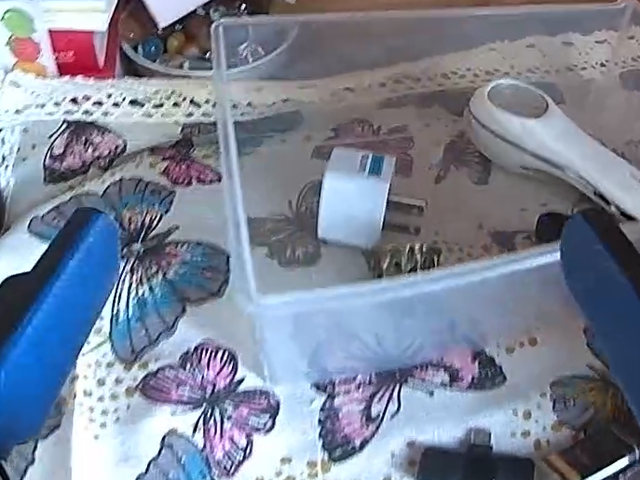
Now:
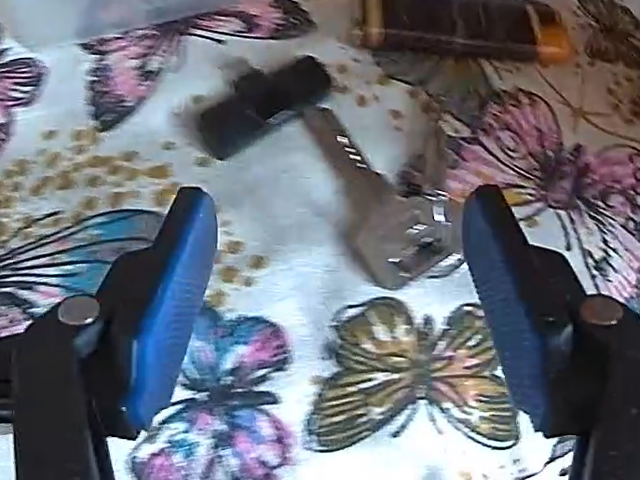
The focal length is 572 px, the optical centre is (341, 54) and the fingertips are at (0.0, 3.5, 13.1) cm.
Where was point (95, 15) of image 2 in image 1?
[323, 358]
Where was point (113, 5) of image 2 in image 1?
[338, 350]
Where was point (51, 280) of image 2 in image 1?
out of view
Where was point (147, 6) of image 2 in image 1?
[368, 353]
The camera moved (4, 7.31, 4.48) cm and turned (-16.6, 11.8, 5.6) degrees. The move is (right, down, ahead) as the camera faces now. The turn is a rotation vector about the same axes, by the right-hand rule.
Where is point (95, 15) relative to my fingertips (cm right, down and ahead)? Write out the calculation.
Match in image 1: (323, 358)
Lens distortion: too large to triangulate
Estimated depth ≈ 16.8 cm
Right of the camera ≈ -7.7 cm
Down from the camera ≈ -1.2 cm
From the fingertips = (right, down, depth) - fingertips = (-7.7, -1.2, 16.8) - (0.0, 3.5, 13.1) = (-7.7, -4.7, 3.7) cm
If I closed now, would that point be between the fingertips? no
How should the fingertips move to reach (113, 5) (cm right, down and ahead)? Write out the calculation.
Match in image 1: (338, 350)
Lens distortion: too large to triangulate
Estimated depth ≈ 16.8 cm
Right of the camera ≈ -7.1 cm
Down from the camera ≈ -1.5 cm
From the fingertips = (right, down, depth) - fingertips = (-7.1, -1.5, 16.8) - (0.0, 3.5, 13.1) = (-7.1, -5.0, 3.7) cm
If I closed now, would that point be between the fingertips? no
